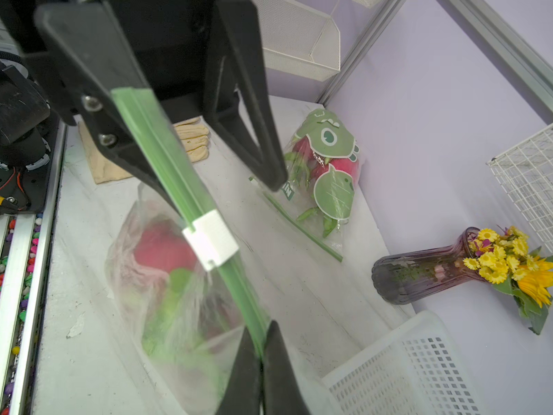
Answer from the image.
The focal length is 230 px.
Measured from the camera, the point at column 471, row 152 is 0.506 m away.
The 3D distance between the point at column 5, row 204 and the point at column 454, row 260 comes to 0.733 m.
Between the point at column 5, row 204 and the point at column 486, row 217, the greater distance from the camera belongs to the point at column 486, row 217.
Between the point at column 245, row 44 and the point at column 454, row 260, the one that lies farther from the camera is the point at column 454, row 260.
